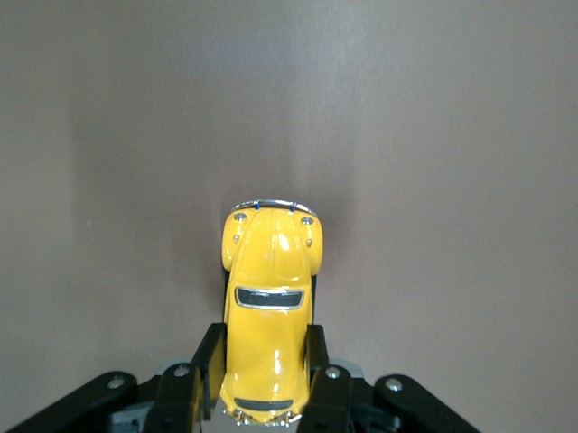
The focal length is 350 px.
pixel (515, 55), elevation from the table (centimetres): 0
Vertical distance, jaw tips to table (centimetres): 2
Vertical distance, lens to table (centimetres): 18
